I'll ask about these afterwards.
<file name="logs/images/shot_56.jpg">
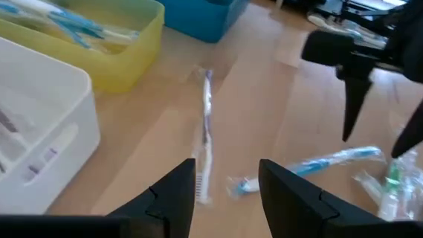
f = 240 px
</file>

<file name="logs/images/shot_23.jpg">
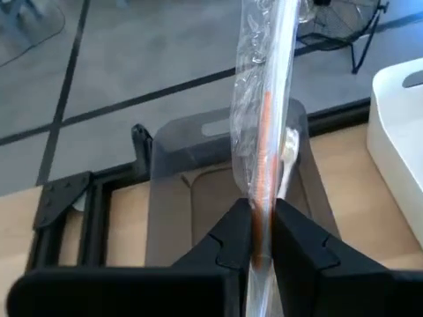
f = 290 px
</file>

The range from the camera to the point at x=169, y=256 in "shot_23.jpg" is 28 cm.
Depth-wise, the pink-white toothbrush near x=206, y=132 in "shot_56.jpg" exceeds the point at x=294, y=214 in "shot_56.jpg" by 21 cm.
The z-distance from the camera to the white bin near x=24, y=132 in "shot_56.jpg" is 23 cm.
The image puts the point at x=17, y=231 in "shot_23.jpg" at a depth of 35 cm.
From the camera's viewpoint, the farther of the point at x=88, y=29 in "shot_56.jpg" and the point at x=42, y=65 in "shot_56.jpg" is the point at x=88, y=29 in "shot_56.jpg".
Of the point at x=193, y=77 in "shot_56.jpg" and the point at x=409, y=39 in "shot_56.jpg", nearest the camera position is the point at x=409, y=39 in "shot_56.jpg".
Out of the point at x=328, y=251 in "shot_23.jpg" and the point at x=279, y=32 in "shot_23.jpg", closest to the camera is the point at x=328, y=251 in "shot_23.jpg".
